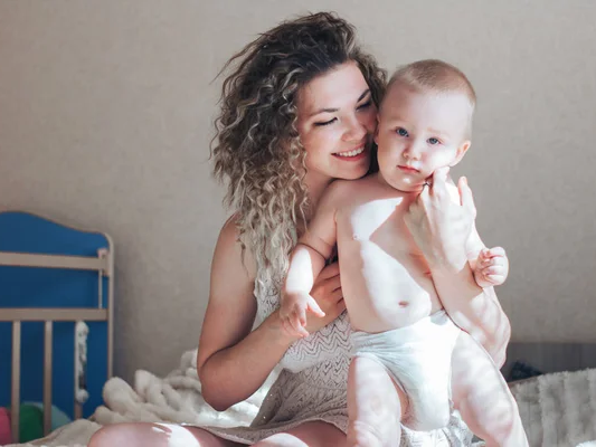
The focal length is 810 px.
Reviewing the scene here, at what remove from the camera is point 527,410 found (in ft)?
5.30

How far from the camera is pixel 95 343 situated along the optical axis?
2417mm

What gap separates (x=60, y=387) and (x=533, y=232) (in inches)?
57.1

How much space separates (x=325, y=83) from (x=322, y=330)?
1.20ft

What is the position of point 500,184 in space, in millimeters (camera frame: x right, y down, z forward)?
(525, -100, 2105)

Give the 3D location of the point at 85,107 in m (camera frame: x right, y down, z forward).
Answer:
(-0.66, -0.36, 2.54)

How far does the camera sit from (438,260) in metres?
1.05

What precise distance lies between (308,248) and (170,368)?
4.76 feet

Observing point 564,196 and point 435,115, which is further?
point 564,196

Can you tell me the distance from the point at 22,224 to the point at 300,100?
5.05ft

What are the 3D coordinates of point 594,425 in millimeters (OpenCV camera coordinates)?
(535, 365, 1464)

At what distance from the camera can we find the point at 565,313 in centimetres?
207

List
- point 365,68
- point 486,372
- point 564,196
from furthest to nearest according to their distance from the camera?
point 564,196
point 365,68
point 486,372

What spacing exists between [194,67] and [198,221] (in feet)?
1.52

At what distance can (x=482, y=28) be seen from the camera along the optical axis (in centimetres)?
211

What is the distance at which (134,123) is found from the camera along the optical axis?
2489mm

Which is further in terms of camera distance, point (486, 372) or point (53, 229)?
point (53, 229)

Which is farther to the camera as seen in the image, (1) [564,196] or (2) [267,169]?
(1) [564,196]

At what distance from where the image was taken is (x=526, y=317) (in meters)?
2.10

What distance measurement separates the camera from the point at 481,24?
2109mm

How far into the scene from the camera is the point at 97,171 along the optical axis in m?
2.53

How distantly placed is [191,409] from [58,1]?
4.78 ft

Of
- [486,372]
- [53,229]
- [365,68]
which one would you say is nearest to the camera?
[486,372]
